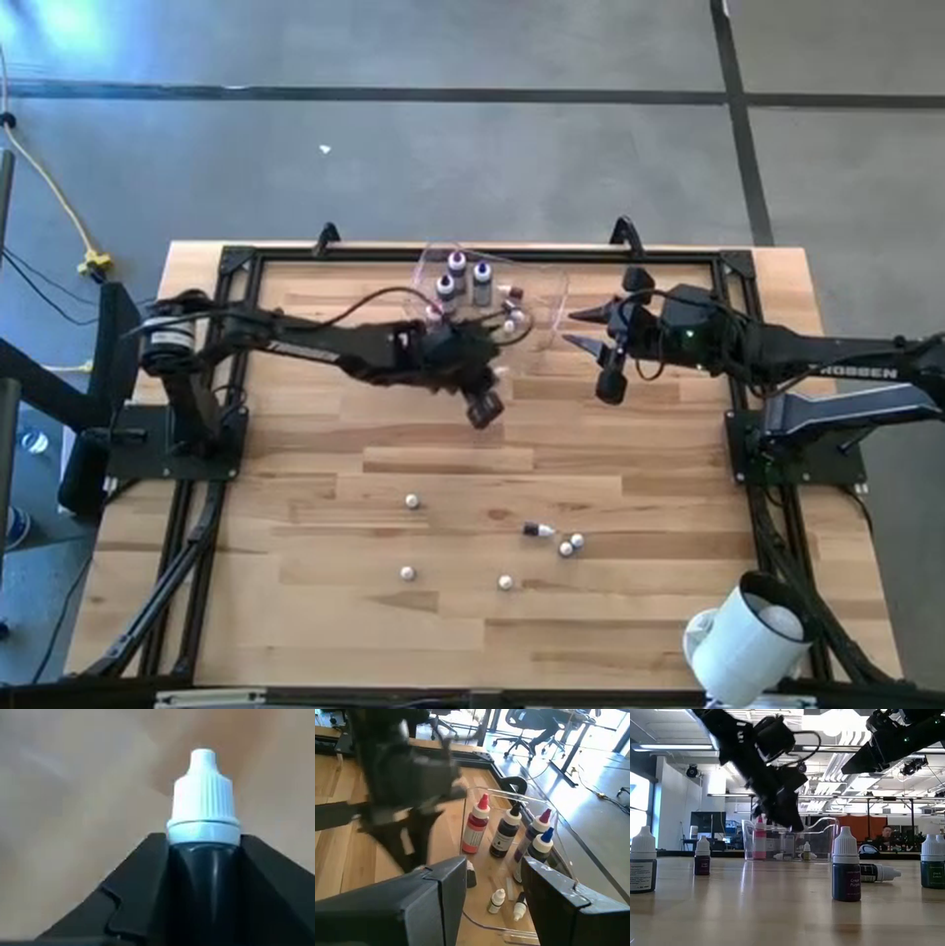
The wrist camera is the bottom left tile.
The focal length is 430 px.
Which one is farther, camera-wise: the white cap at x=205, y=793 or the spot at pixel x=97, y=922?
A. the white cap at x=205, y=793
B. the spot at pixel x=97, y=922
A
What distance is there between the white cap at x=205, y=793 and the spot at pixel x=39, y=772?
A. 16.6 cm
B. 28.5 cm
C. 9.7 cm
C
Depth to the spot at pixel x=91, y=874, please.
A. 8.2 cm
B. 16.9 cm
B
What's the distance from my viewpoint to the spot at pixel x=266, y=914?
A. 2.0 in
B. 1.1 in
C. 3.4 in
C
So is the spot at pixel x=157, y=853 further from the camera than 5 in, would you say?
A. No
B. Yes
A
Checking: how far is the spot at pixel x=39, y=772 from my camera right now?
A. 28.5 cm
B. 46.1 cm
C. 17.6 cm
C
